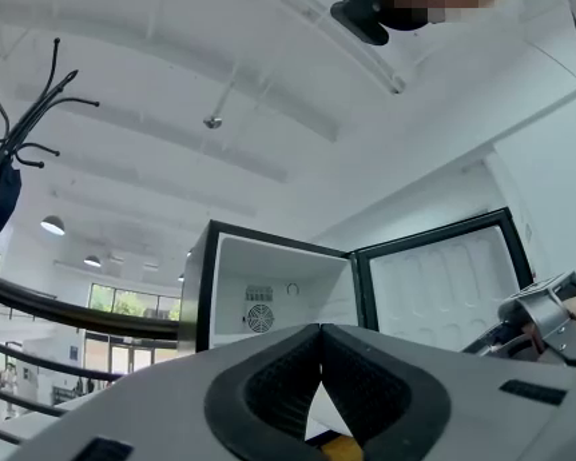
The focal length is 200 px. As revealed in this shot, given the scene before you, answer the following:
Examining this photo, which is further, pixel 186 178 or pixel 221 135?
pixel 186 178

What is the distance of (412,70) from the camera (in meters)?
2.007

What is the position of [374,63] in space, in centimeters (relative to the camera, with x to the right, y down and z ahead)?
(103.2, -215.3, 197.2)

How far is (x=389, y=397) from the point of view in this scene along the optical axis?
54mm

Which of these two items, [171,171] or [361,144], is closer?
[361,144]

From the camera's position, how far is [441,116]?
1.764 m

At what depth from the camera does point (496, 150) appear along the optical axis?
4.307 feet

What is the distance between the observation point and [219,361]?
0.072 m

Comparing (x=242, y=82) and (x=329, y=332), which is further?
(x=242, y=82)

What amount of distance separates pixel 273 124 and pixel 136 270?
4.713 metres

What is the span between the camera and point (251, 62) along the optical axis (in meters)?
2.223

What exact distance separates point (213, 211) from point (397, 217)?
12.622 feet

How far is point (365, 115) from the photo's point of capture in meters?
2.820

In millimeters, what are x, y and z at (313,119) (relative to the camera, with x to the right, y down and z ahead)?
(373, -1808, 3015)

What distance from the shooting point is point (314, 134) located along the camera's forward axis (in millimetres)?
3223

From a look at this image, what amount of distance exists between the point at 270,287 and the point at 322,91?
2.949 meters

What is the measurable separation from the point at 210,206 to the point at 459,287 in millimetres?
4671

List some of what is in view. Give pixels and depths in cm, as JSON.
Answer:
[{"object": "fridge", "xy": [273, 297], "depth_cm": 70.2}, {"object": "door", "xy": [444, 289], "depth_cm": 41.9}]
